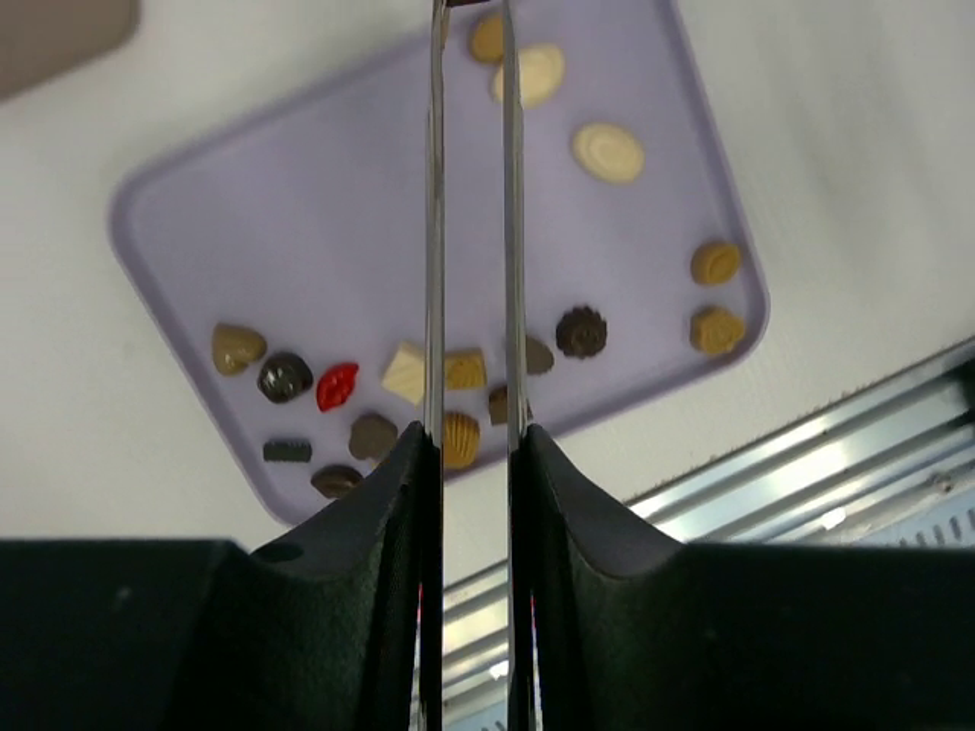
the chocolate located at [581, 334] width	2.7 cm
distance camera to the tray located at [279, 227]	31.4 cm
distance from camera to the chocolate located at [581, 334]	31.6 cm
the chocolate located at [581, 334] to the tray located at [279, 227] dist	16.9 cm
